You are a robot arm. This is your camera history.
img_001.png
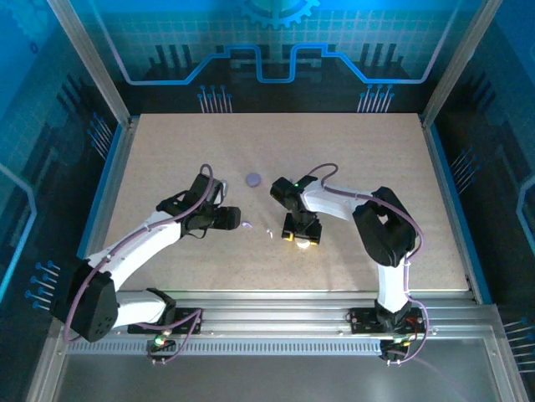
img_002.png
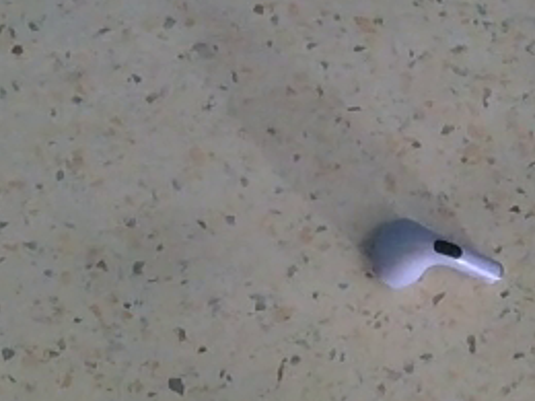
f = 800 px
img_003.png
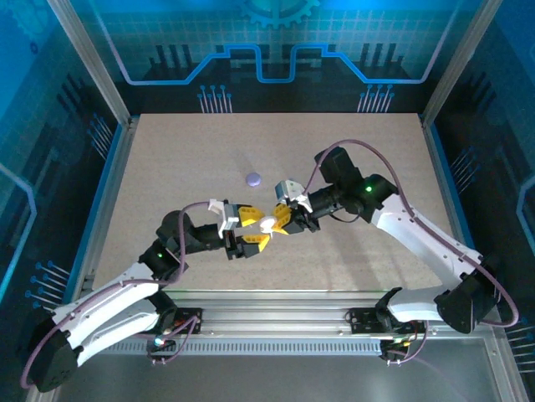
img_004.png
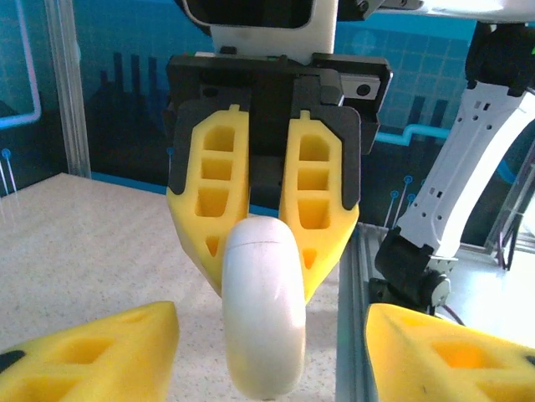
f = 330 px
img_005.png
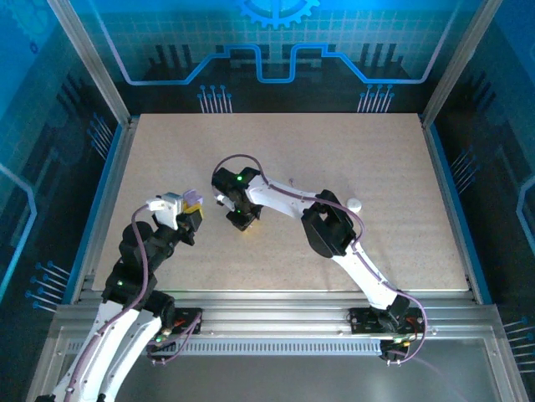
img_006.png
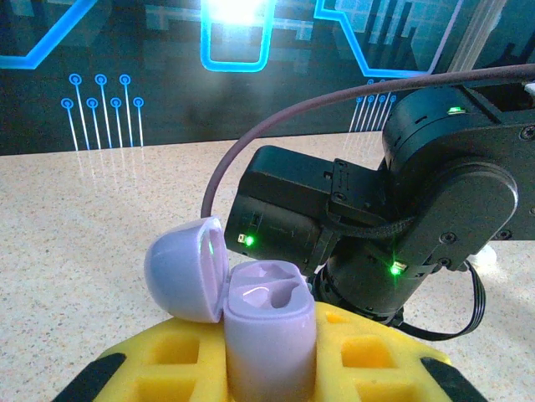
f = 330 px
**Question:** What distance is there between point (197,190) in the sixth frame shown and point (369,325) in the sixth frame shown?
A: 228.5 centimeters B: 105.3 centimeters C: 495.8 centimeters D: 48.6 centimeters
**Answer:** D

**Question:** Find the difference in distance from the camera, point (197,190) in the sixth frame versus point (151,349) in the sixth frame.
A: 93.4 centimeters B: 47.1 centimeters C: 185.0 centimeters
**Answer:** B

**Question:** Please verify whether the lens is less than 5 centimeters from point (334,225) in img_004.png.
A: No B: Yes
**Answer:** A

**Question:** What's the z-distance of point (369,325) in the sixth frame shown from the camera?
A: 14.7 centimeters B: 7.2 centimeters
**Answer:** B

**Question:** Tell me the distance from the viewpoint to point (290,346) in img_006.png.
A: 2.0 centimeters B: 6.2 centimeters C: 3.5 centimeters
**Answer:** B

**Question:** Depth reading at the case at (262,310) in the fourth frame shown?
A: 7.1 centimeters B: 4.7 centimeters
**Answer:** A

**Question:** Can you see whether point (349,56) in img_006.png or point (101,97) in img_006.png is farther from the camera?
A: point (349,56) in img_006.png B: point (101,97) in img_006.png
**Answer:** A

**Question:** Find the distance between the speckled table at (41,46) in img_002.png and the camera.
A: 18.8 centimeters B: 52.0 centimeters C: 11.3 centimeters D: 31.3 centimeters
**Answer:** A

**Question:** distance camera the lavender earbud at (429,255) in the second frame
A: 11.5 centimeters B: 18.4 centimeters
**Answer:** B

